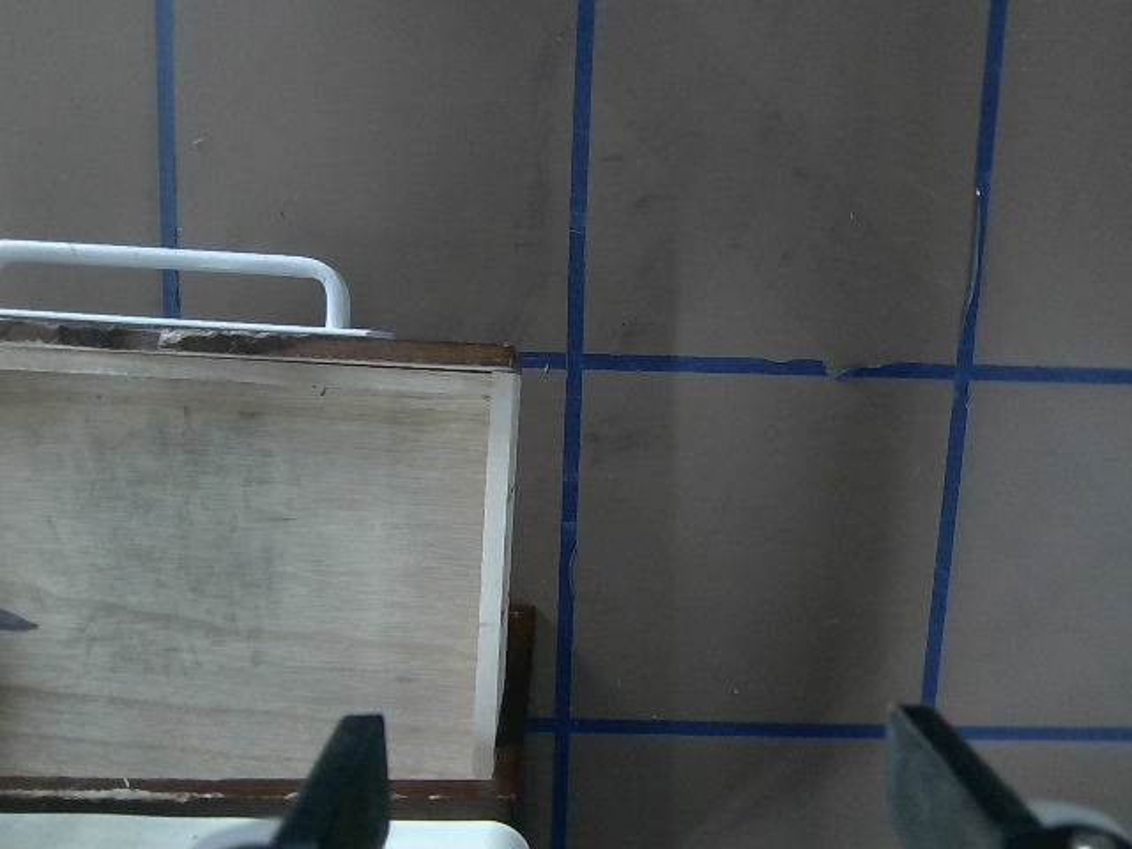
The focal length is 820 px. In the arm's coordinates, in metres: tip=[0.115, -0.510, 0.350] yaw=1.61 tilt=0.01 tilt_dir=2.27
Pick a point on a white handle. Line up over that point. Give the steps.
White handle: at (13, 252)
Spot straight below the gripper: (589, 466)
Offset right in the image ≈ -0.246 m
Offset up in the image ≈ 0.121 m
Image right, in the arm's axes = (cos(yaw), sin(yaw)) = (cos(1.61), sin(1.61)) = (-0.039, 0.999)
Image up, in the arm's axes = (-sin(yaw), cos(yaw)) = (-0.999, -0.039)
Move = offset right · image right + offset up · image up = -0.246 · (-0.039, 0.999) + 0.121 · (-0.999, -0.039) = (-0.111, -0.250) m
Target = tip + move = (0.115, -0.510) + (-0.111, -0.250) = (0.004, -0.760) m
Distance to move = √((-0.111)² + (-0.250)²) = 0.274 m
Lined up before moving (within 0.02 m)? 0.274 ≥ 0.02, so no
